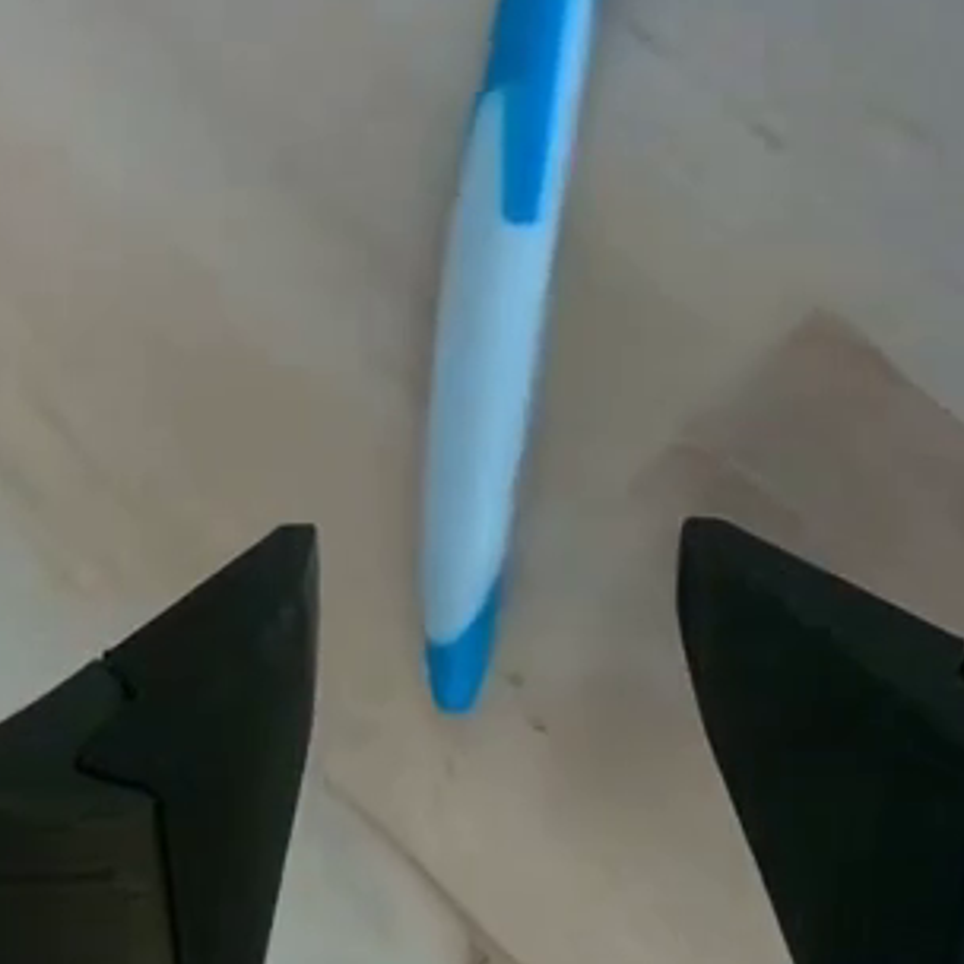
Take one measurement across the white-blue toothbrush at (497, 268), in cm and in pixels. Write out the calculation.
True size ≈ 1.1 cm
Edge pixels: (444, 260), (547, 277)
Size in pixels = √((547 − 444)² + (277 − 260)²) = 104 px
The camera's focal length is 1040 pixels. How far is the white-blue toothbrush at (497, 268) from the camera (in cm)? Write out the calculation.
Depth = focal length × true size / size in pixels = 1040 × 1.1 / 104 = 11.0 cm
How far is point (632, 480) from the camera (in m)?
0.110
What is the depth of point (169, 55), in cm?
11.6
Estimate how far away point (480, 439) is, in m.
0.112
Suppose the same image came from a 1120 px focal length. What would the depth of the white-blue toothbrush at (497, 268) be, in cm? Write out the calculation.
Depth = focal length × true size / size in pixels = 1120 × 1.1 / 104 = 11.8 cm
